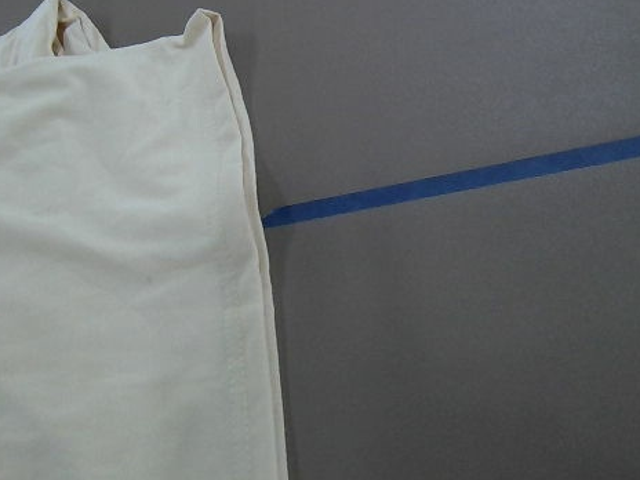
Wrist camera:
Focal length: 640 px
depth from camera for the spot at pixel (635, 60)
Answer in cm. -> 29.2
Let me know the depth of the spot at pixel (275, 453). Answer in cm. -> 27.5
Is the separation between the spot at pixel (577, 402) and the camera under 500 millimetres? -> yes
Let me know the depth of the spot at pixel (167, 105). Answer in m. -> 0.368
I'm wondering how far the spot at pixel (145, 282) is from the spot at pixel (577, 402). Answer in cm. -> 20.5
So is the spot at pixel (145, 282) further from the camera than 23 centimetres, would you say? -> yes
